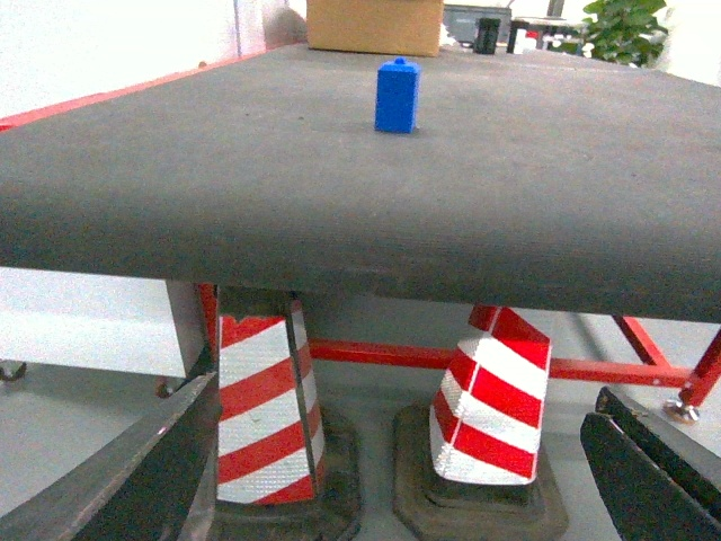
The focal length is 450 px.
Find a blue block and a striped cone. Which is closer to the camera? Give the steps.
Blue block: pixel (399, 76), depth ≈ 52.6 cm
Striped cone: pixel (487, 410), depth ≈ 82.6 cm
Depths: 52.6 < 82.6
Closer: blue block
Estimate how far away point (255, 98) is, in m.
0.703
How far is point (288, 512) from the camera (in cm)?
85.4
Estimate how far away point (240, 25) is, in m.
1.291
